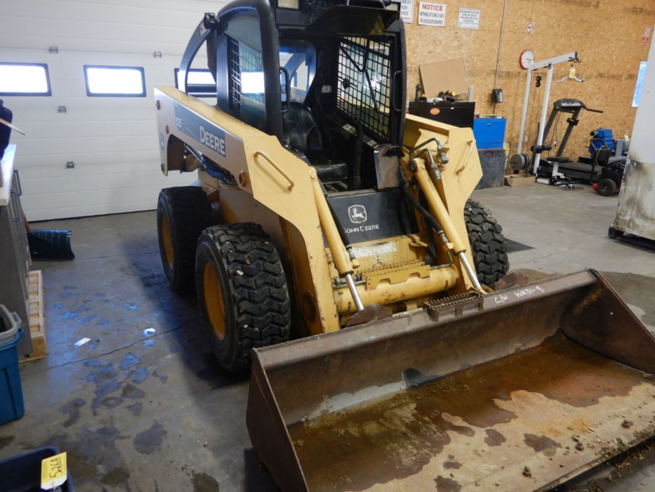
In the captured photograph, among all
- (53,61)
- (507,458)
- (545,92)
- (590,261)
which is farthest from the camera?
(545,92)

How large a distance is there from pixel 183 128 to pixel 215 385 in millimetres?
1835

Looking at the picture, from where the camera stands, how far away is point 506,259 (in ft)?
10.7

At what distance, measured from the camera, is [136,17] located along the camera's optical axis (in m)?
6.12

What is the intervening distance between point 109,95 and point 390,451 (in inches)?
232

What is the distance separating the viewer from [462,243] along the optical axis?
115 inches

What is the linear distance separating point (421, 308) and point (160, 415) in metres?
1.45

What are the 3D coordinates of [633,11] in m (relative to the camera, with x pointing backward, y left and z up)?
(-10.38, -6.50, 4.97)

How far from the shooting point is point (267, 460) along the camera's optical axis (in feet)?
6.49

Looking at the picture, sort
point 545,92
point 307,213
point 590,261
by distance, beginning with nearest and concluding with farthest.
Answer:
point 307,213 < point 590,261 < point 545,92

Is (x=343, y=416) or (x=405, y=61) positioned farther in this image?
(x=405, y=61)

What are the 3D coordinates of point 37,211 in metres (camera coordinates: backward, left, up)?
(-6.15, 3.69, 0.44)

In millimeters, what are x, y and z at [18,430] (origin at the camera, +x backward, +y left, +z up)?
(-2398, 1535, -914)

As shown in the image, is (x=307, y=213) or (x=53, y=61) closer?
(x=307, y=213)

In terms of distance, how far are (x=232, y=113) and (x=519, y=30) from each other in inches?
306

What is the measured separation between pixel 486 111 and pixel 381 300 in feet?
24.8

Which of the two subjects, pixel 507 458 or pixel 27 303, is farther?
pixel 27 303

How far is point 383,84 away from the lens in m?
3.28

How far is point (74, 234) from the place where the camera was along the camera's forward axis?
5.65m

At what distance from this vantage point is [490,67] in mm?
8940

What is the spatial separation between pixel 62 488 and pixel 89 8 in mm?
5900

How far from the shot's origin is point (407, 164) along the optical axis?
321 centimetres

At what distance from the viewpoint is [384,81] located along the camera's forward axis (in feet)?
10.7
